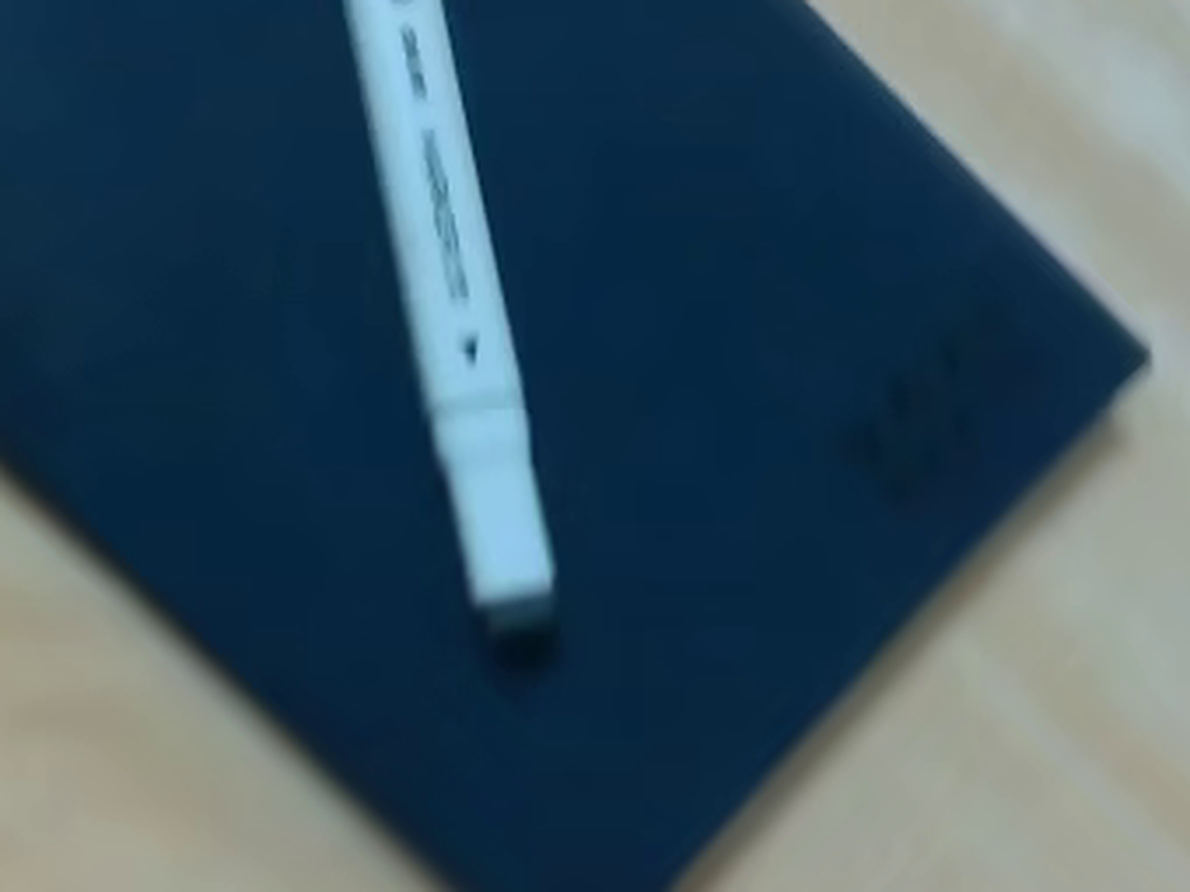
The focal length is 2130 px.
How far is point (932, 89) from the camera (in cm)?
39.8
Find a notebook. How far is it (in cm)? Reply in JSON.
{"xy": [36, 110], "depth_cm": 34.7}
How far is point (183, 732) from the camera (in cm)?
35.3
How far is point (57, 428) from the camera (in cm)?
34.3
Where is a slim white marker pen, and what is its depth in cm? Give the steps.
Position in the image: (442, 250)
Endpoints: (381, 194), (474, 174)
Apparent size = √((474 - 381)² + (194 - 174)²) = 95 px
Actual size ≈ 1.5 cm
Depth = focal length · actual size / apparent size = 2130 · 1.5 / 95 = 33.6 cm
